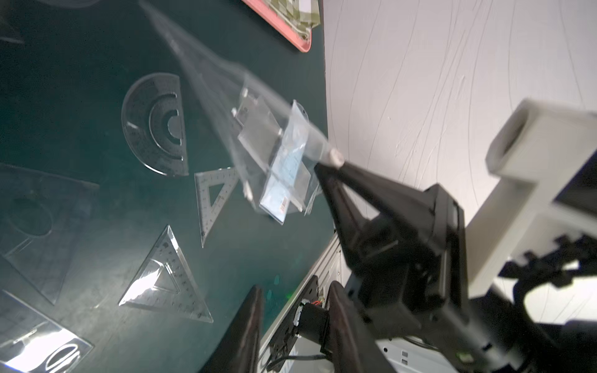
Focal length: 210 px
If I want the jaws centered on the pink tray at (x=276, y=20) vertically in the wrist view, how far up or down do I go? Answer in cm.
15.2 cm up
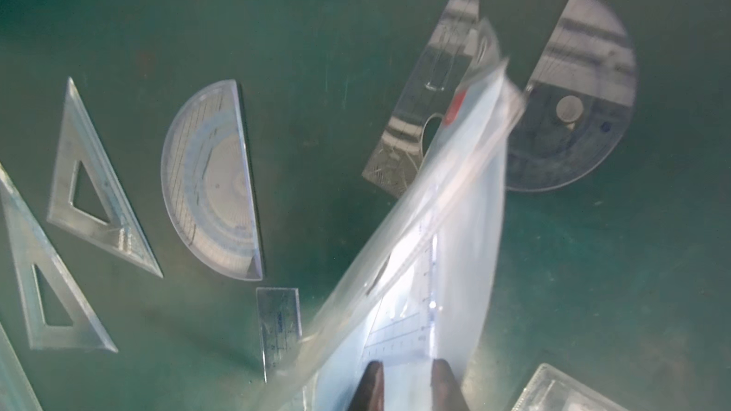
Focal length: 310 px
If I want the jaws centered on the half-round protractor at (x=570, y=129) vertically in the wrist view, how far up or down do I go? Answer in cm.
5.0 cm up
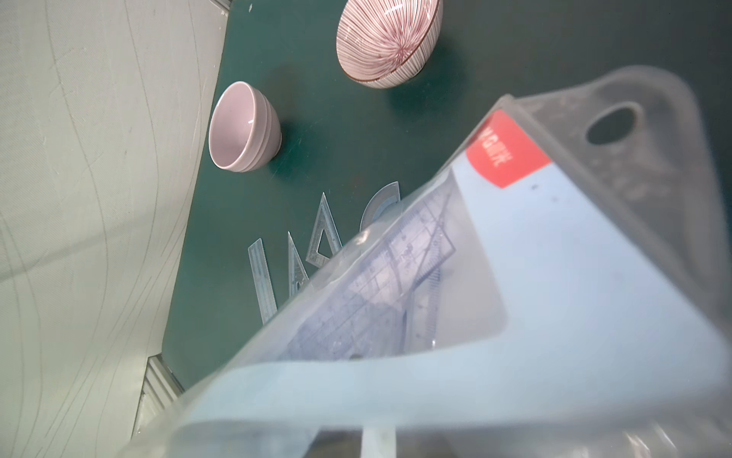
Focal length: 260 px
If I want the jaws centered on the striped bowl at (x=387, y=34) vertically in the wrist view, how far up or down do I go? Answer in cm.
13.5 cm up
